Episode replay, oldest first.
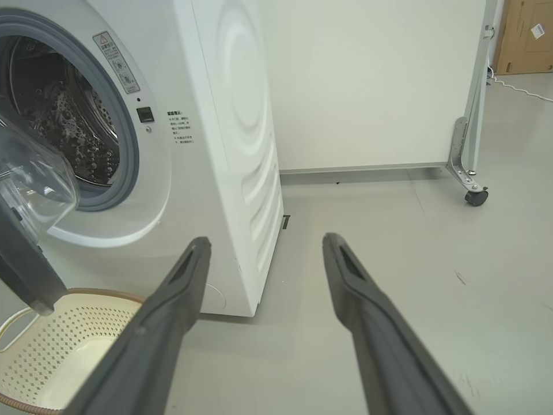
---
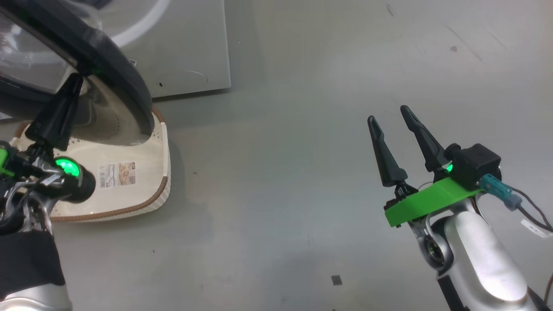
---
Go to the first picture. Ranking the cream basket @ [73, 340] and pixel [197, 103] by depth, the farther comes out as the cream basket @ [73, 340].
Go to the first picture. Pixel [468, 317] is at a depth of 57.9cm.
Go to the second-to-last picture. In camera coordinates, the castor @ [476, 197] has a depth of 87.1cm.
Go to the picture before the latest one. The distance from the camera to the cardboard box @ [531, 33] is 209.8cm.
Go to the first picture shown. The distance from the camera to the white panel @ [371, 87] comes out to 89.7cm.
